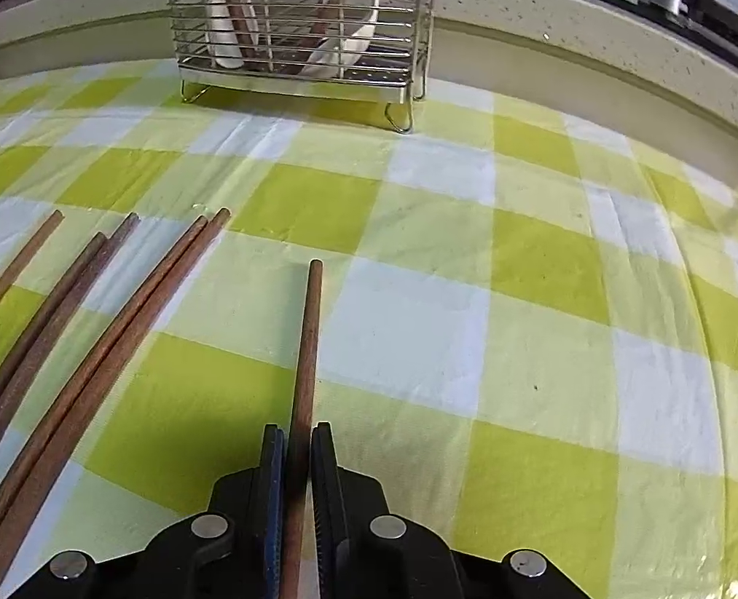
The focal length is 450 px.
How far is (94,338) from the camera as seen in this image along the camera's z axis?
0.145m

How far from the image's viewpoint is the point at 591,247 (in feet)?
0.668

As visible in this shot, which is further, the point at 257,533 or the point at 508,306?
the point at 508,306

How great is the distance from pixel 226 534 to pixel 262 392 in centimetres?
7.3

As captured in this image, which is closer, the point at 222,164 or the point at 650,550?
the point at 650,550

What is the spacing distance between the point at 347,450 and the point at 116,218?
157 mm

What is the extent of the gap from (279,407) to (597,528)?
0.368 ft

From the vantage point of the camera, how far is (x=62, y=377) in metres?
0.133

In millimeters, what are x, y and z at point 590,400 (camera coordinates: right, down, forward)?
(82, 35, 148)

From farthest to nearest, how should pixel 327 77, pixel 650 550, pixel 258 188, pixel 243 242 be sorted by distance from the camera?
pixel 327 77 > pixel 258 188 > pixel 243 242 > pixel 650 550

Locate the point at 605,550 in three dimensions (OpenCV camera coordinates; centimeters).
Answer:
(7.9, 7.6, 11.2)

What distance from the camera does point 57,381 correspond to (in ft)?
0.430

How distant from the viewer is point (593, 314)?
0.575 ft

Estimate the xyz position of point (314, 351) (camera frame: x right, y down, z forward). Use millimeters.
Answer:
(-18, 18, 149)

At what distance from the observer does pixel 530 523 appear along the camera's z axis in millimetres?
118

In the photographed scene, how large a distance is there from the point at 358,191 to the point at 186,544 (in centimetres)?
17.8

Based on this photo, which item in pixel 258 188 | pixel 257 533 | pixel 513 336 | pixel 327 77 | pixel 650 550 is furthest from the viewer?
pixel 327 77

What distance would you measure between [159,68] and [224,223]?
0.250 meters

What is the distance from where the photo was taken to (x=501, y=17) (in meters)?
0.253

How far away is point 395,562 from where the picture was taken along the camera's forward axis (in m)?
0.067

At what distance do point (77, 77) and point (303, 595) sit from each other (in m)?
0.462

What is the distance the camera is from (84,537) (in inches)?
3.90

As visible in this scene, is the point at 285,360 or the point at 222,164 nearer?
the point at 285,360
